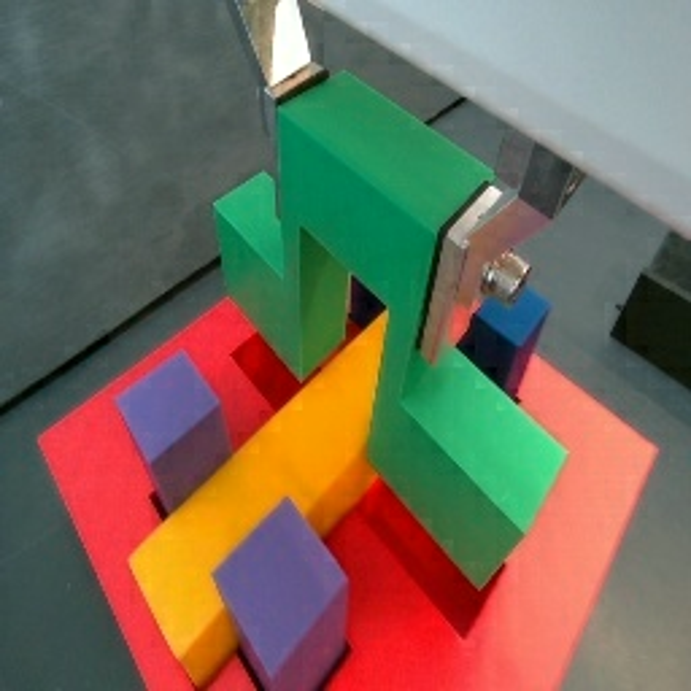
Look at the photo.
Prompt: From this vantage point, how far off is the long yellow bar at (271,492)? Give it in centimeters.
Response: 17.3 centimetres

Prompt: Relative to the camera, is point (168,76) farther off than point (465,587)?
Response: yep

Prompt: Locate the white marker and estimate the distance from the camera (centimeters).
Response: There isn't a white marker in this view.

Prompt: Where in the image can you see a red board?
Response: (95,446)

